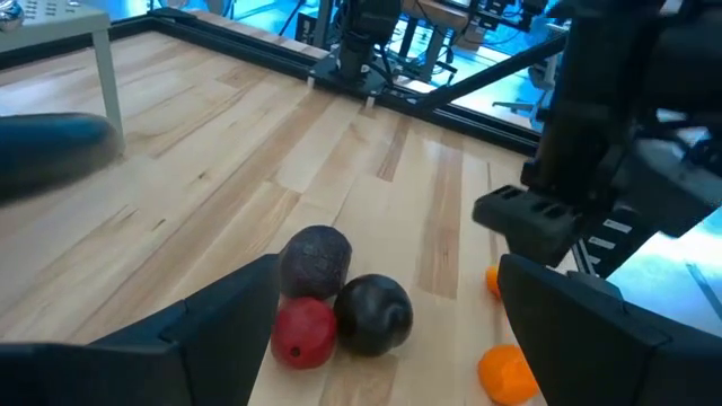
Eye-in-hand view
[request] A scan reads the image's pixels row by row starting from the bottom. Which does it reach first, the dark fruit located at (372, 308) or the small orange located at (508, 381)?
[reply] the small orange
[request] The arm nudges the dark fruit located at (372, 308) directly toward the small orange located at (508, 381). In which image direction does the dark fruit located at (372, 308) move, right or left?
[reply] right
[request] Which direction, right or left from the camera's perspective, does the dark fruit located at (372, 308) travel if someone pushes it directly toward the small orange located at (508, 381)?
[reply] right
